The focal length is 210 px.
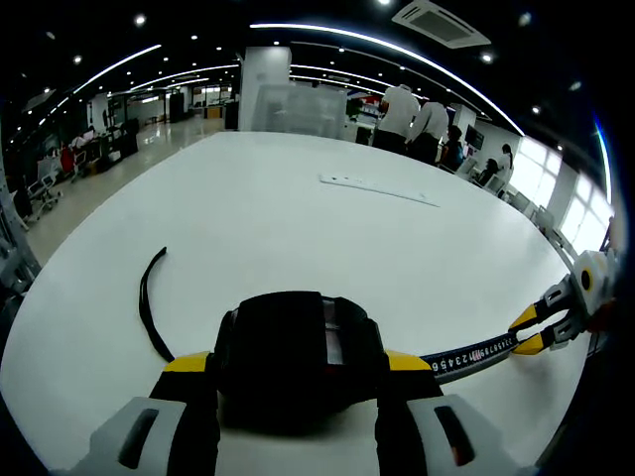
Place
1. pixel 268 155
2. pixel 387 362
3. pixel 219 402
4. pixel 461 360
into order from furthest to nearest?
pixel 268 155 > pixel 461 360 > pixel 219 402 > pixel 387 362

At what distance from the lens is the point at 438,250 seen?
0.26 metres

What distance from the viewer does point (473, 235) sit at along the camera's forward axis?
0.31m

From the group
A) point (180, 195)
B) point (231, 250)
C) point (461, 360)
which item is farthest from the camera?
point (180, 195)

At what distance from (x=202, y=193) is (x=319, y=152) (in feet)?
1.20

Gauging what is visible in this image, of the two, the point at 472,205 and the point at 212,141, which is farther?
the point at 212,141

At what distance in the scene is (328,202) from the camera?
12.44 inches

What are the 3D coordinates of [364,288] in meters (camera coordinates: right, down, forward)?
(0.054, 0.036, 0.197)

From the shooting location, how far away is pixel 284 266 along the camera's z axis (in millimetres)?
208

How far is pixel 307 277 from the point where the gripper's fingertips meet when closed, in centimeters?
9.2

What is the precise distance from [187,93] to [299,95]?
5680 mm

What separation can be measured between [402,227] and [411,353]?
19.4 cm

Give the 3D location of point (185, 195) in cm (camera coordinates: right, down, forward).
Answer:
(-20.9, -9.3, 30.3)

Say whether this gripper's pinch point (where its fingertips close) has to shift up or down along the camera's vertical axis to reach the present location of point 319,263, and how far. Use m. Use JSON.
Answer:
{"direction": "up", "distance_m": 0.046}

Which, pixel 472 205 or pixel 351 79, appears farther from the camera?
pixel 351 79

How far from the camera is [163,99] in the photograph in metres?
3.25

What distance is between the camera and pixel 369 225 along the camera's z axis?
0.923 feet

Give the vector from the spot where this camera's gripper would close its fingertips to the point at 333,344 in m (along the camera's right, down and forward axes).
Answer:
(0.006, -0.024, -0.043)

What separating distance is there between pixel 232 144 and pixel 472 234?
2.244 feet

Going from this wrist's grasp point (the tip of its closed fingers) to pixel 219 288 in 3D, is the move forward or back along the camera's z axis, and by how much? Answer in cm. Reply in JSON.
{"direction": "forward", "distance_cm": 6.4}

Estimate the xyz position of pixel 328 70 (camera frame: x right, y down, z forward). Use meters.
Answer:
(0.527, -4.805, 4.074)

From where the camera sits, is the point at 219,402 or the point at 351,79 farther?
the point at 351,79

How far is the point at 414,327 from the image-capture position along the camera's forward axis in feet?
0.54

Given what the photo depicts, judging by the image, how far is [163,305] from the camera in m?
0.15

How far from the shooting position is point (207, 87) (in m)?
4.01

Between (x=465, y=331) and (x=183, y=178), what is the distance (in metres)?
0.52

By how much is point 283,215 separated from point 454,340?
0.25 metres
